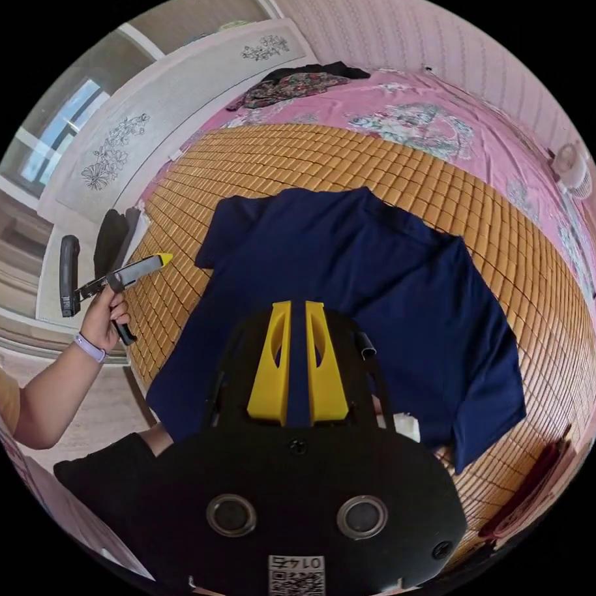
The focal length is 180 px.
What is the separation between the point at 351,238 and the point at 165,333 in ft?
1.282

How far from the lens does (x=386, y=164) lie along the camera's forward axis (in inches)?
10.65

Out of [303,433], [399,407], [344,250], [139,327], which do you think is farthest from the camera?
[139,327]

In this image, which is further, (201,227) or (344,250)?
(201,227)

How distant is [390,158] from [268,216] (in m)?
0.269

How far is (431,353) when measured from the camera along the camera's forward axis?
0.187 meters

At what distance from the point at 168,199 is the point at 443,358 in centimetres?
79.5

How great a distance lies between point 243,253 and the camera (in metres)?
0.295

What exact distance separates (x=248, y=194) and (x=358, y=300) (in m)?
0.304

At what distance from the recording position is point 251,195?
33.6 centimetres

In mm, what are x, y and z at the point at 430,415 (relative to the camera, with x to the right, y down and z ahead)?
(169, 148, 167)

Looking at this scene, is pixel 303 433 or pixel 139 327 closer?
pixel 303 433

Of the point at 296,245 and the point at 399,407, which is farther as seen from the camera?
the point at 296,245

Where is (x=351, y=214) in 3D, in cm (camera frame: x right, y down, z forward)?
(8.1, -12.7, 25.6)

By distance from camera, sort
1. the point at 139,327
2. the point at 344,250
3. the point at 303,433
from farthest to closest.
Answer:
the point at 139,327 > the point at 344,250 > the point at 303,433

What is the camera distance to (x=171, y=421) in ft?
0.871

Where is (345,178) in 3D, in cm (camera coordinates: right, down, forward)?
(8.5, -21.5, 28.4)

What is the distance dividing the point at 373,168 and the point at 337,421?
0.384 meters

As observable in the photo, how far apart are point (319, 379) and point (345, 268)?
199 mm

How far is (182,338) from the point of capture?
0.294m

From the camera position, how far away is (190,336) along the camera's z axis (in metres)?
0.289

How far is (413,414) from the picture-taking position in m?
0.176

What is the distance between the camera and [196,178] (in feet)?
1.449
